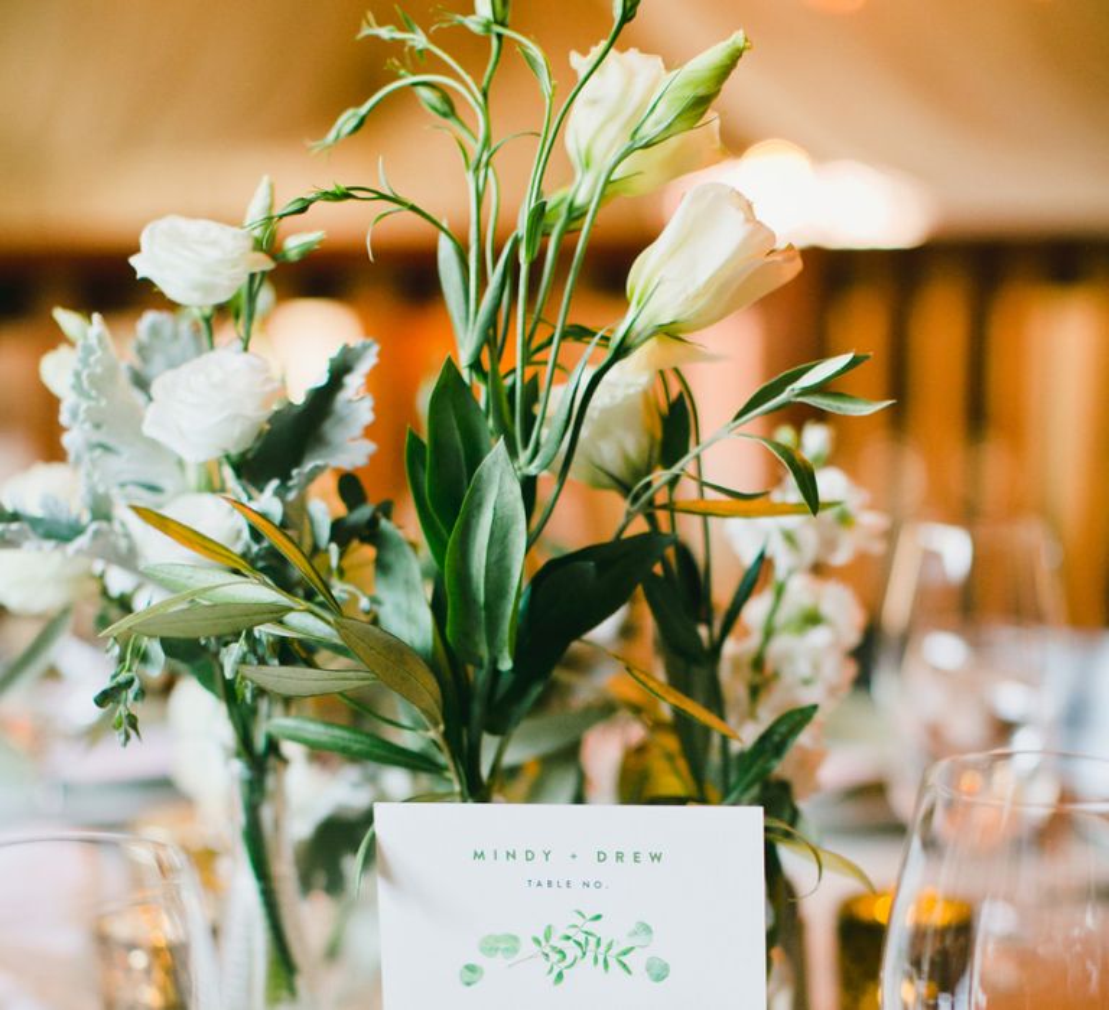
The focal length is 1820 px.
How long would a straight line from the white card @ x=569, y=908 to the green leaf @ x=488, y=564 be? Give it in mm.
Roughly 99 mm.
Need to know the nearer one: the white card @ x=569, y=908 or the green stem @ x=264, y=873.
The white card.
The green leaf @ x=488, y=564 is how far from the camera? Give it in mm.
Roughly 511 mm.
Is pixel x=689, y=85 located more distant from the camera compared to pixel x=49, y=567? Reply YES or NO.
NO.
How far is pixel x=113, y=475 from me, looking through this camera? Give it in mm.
Roughly 573 mm.
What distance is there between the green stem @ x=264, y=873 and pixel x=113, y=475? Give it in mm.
Roughly 140 mm.
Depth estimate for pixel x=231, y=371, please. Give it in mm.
Roughly 522 mm.
